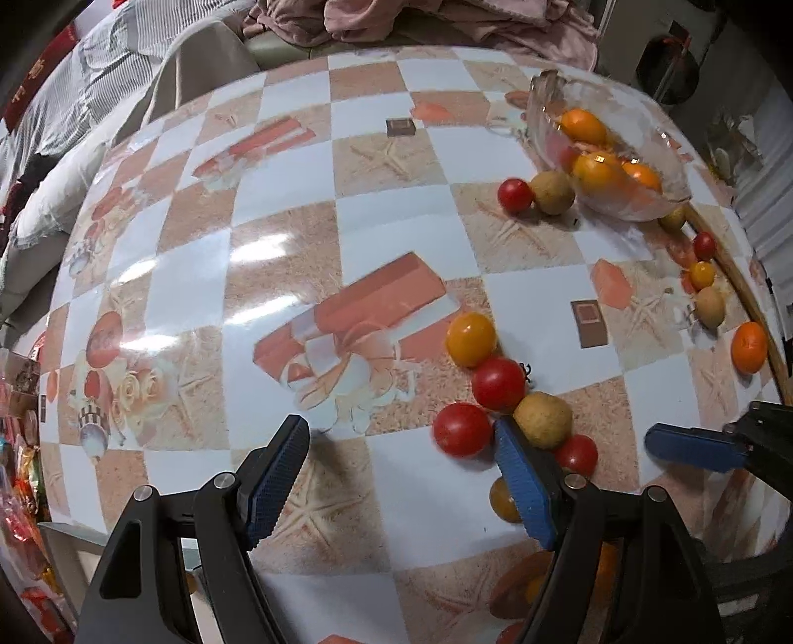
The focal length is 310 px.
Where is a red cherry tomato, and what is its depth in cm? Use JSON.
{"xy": [576, 455], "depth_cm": 10.0}
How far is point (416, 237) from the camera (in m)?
0.150
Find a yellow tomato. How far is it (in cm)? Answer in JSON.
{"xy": [472, 338], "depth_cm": 11.8}
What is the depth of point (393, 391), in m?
0.128
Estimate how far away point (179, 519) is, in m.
0.056
